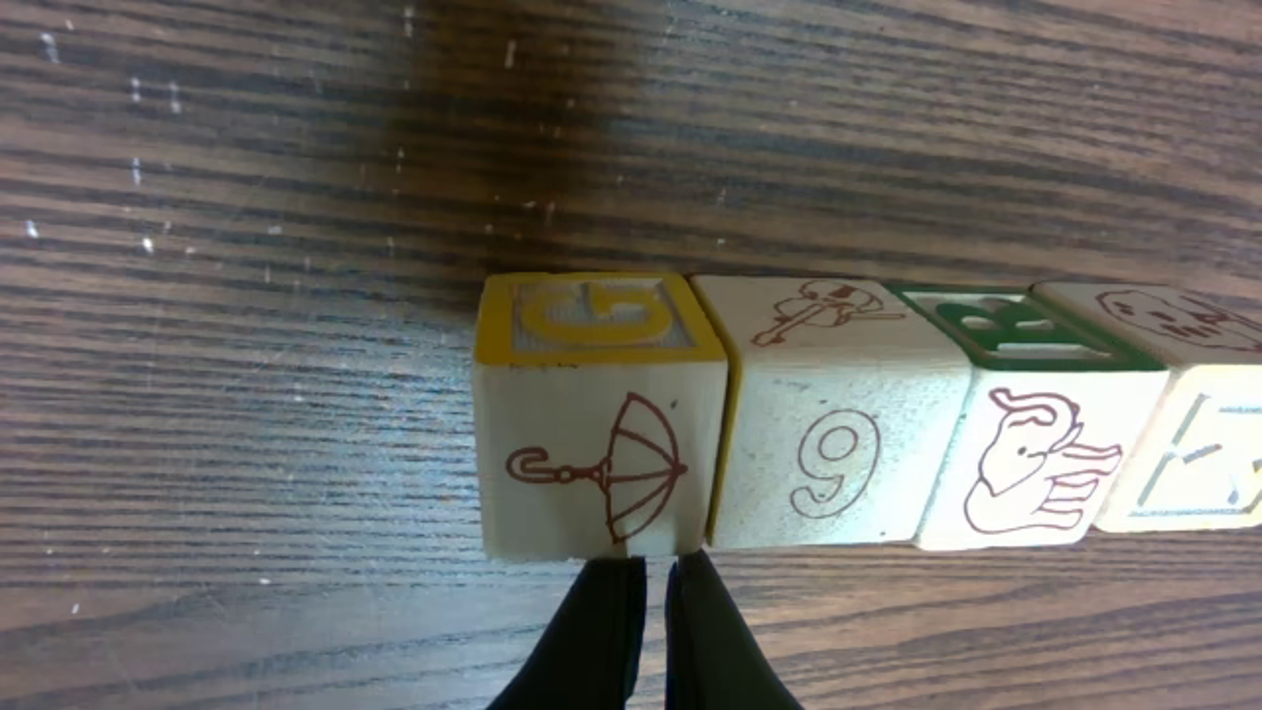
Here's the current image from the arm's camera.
Operator: So how far away from us is the whitish printed cube near <598, 361> in this picture? (in millimeters) Just the number.
Robot: 74
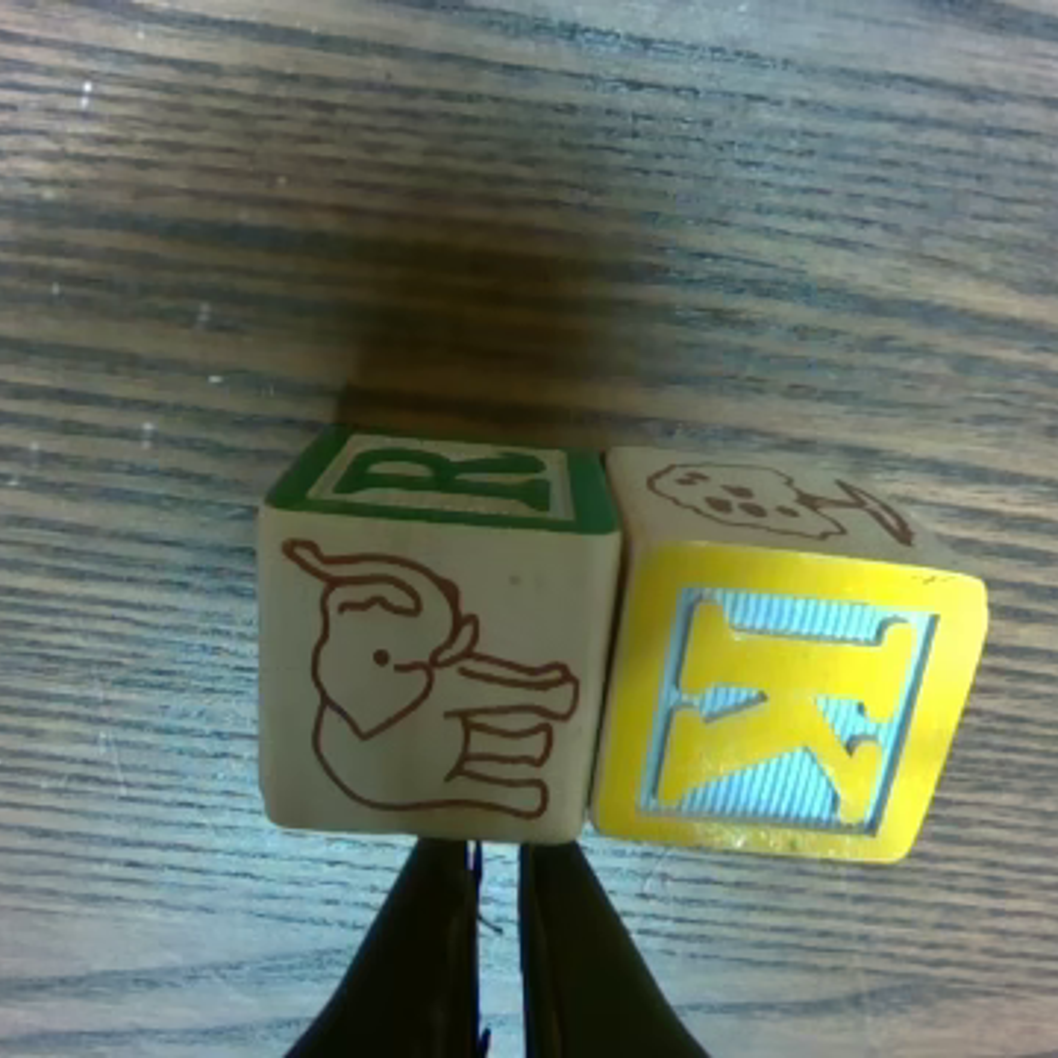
Operator: So how far away from us is the yellow cube in this picture? (in millimeters) Just the number.
Robot: 80
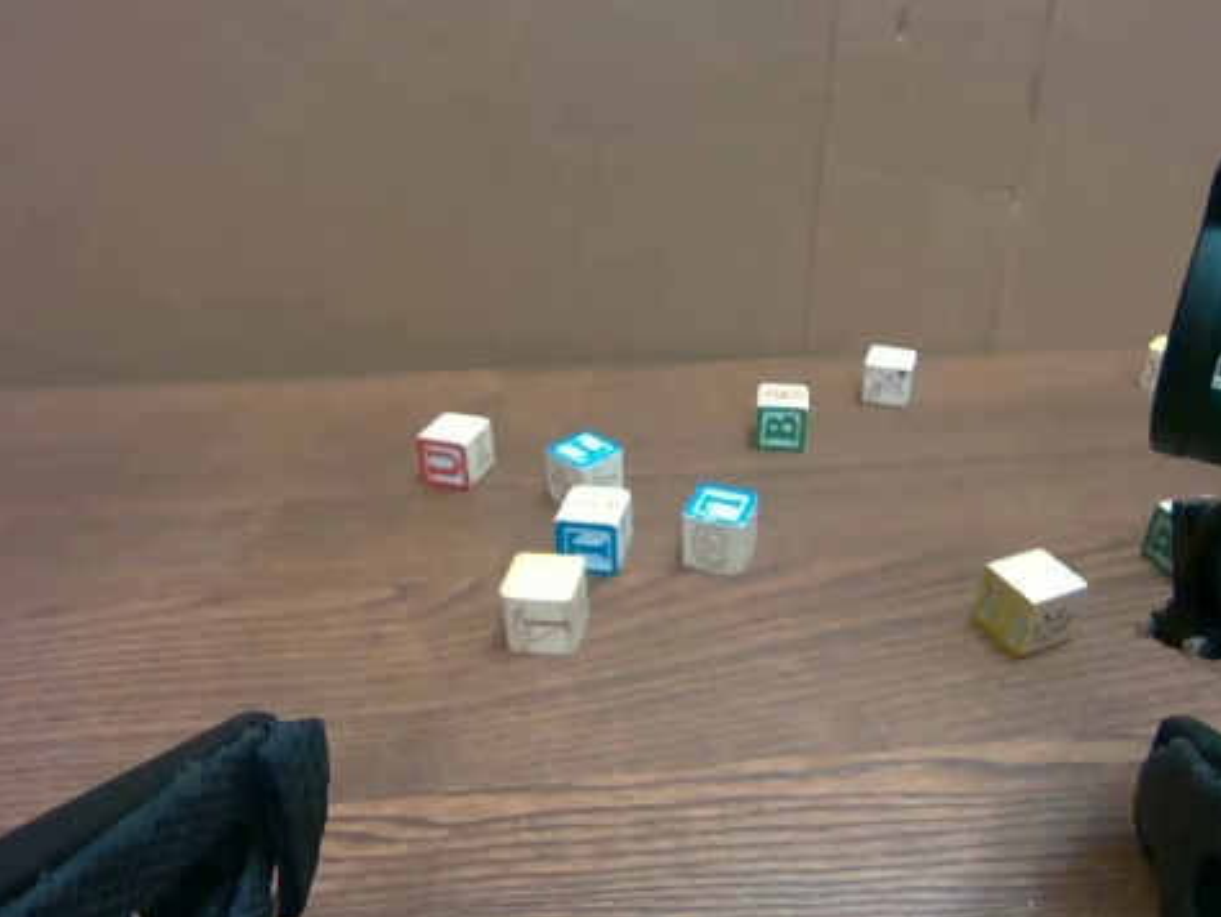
Operator: So how far away from us is the whitish printed cube near <1031, 596> in this picture? (in millimeters) Just the number.
Robot: 341
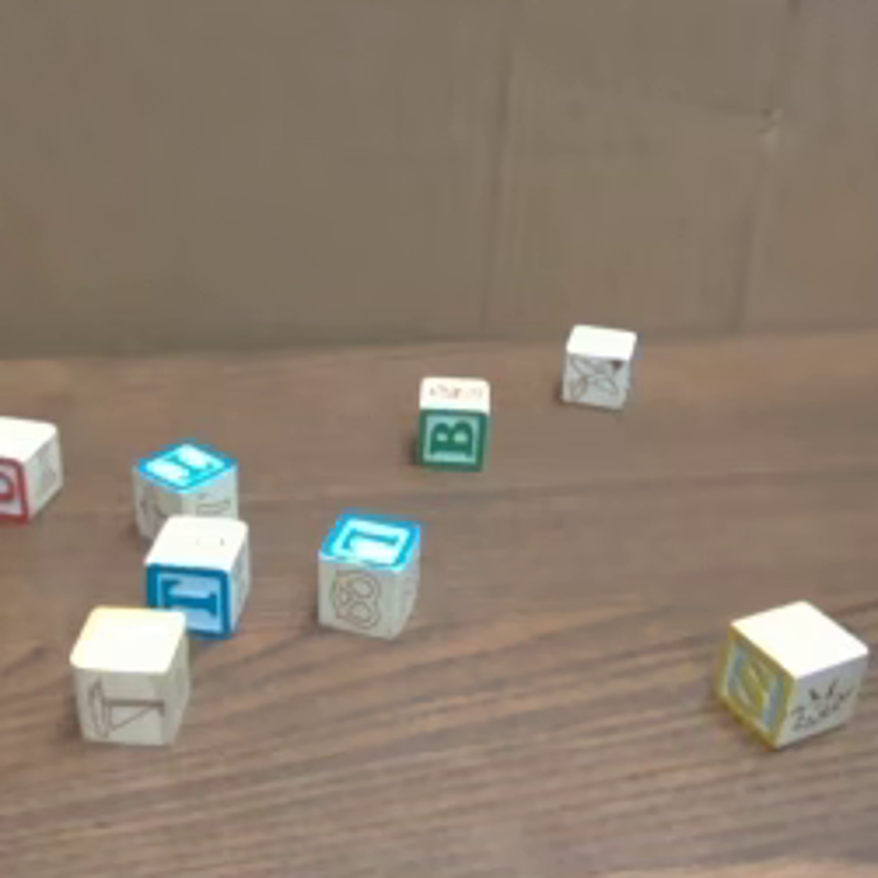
Operator: So how far away from us is the whitish printed cube near <792, 673> in this picture? (in millimeters) Just the number.
Robot: 339
